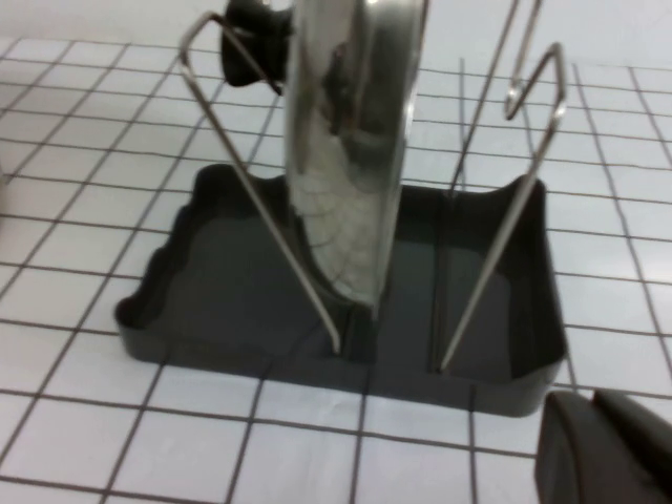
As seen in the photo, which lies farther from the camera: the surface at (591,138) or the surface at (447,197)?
the surface at (591,138)
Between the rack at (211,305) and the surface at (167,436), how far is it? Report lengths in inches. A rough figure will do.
approx. 3 inches
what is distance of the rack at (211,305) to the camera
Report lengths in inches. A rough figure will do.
approx. 14 inches
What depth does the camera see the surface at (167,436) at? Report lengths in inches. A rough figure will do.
approx. 11 inches
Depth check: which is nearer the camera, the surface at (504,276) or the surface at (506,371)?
the surface at (506,371)
